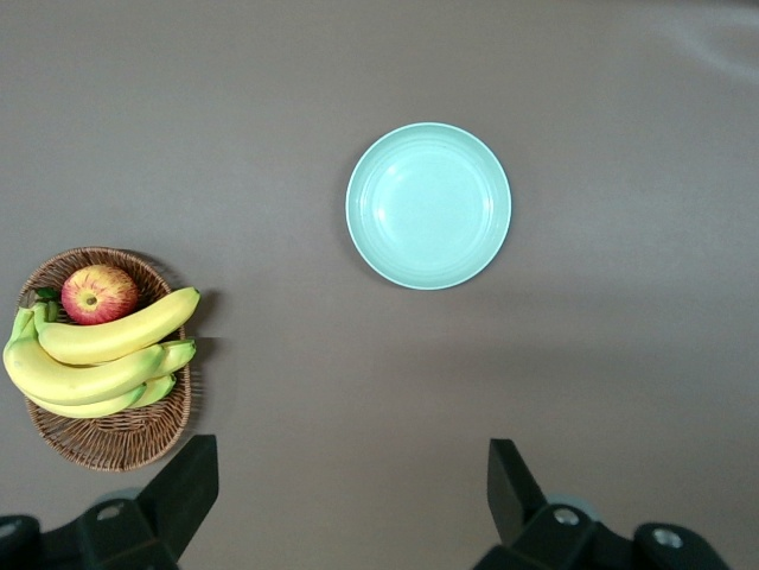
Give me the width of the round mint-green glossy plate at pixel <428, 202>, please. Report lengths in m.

Approximately 0.197 m.

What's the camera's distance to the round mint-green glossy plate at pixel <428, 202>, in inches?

Maybe 22.4 in.

